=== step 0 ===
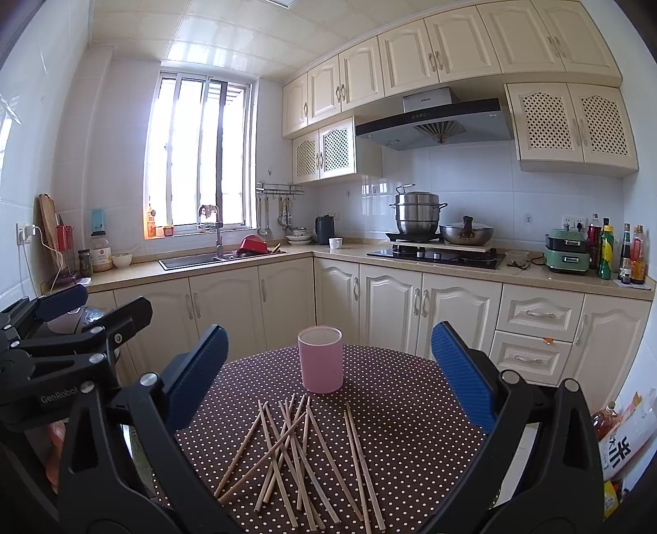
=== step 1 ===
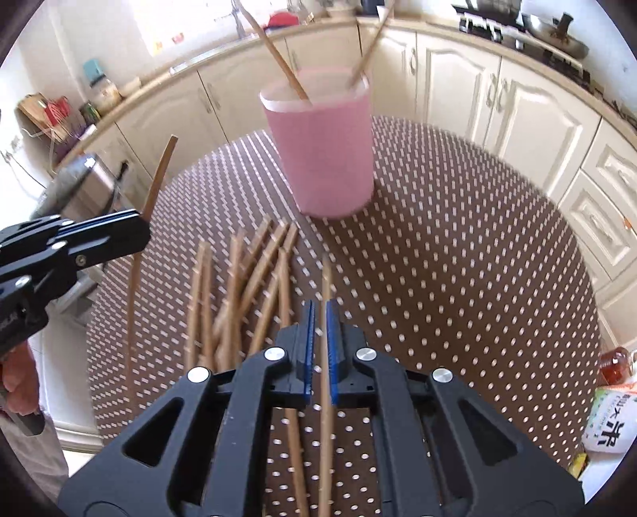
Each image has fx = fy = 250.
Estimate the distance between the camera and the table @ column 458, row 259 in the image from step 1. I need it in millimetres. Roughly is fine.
That's 172 millimeters.
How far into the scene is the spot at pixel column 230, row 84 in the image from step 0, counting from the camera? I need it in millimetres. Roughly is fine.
Maybe 1763 millimeters.
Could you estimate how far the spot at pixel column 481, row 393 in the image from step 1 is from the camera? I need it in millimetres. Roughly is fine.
115 millimeters.
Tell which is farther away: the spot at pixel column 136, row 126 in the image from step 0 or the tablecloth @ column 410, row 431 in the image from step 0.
The spot at pixel column 136, row 126 in the image from step 0 lies farther out.
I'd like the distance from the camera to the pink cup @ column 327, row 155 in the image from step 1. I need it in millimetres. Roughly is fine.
Close to 157 millimeters.
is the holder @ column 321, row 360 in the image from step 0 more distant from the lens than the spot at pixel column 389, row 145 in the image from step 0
No
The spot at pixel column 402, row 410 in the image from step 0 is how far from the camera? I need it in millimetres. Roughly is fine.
That's 353 millimeters.
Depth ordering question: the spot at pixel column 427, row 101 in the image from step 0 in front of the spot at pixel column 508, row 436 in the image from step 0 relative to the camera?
No
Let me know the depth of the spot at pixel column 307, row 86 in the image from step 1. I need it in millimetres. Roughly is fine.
Close to 173 millimeters.
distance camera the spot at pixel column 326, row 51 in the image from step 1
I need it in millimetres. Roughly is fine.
Roughly 953 millimeters.
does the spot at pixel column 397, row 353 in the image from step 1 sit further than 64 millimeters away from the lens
Yes
